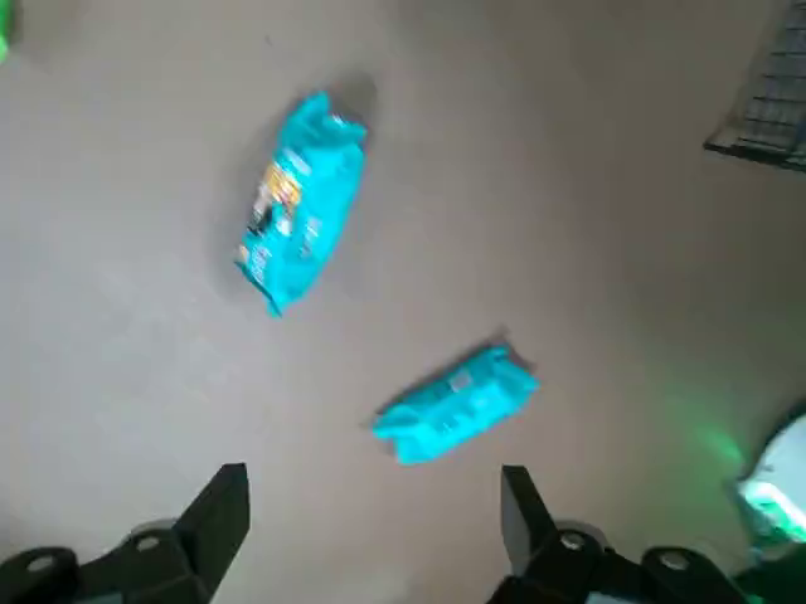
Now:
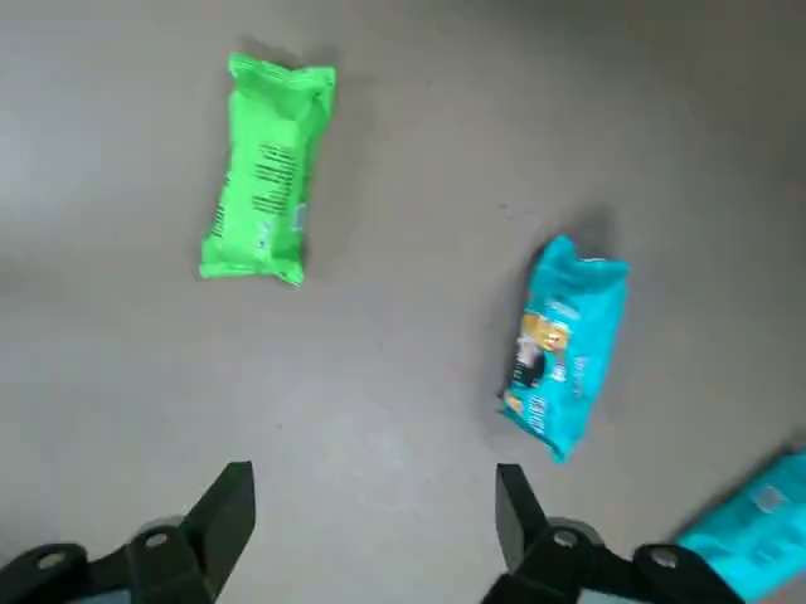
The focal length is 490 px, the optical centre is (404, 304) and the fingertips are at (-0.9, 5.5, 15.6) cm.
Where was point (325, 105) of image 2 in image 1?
out of view
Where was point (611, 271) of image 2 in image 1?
[351, 133]
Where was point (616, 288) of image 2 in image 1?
[350, 151]
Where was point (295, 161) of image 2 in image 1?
out of view
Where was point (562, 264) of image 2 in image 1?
[314, 121]
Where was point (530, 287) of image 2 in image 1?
[279, 137]
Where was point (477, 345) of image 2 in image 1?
[222, 189]
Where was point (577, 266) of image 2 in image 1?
[325, 123]
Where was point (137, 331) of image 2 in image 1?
out of view
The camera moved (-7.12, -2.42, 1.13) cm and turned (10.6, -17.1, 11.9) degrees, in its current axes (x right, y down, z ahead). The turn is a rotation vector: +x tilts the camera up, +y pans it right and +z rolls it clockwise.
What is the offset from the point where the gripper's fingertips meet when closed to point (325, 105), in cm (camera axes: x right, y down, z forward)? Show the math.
In image 1: out of view, so can't triangulate
Depth ~ 26.4 cm
Right of the camera = (x - centre x) * depth / focal length = (325 - 404) * 26.4 / 490 = -4.3 cm
Down from the camera = (y - centre y) * depth / focal length = (105 - 304) * 26.4 / 490 = -10.7 cm
Offset = (right, down, depth) - fingertips = (-4.3, -10.7, 26.4) - (-0.9, 5.5, 15.6) = (-3.4, -16.2, 10.8) cm
Between the fingers? no
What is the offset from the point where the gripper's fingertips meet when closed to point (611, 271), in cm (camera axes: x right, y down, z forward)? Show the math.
In image 1: (351, 133)
Lens distortion: small
Corrected for the turn = (351, 133) rotated by (-10.6, 17.1, -11.9) degrees = (473, 228)
Shift in x = 473 - 611 = -138 px
Pixels from centre = 473 - 404 = 69 px
Depth = (focal length * move right - pixels from centre * move ahead) / shift = (490 * (-7.12) - 69 * 1.13) / (-138) = (-3488.8 - 77.97) / (-138) = -3566.77 / (-138) = 25.8 cm
Right of the camera = (x - centre x) * depth / focal length = (611 - 404) * 25.8 / 490 = 10.9 cm
Down from the camera = (y - centre y) * depth / focal length = (271 - 304) * 25.8 / 490 = -1.7 cm
Offset = (right, down, depth) - fingertips = (10.9, -1.7, 25.8) - (-0.9, 5.5, 15.6) = (11.8, -7.2, 10.2) cm
Between the fingers? no
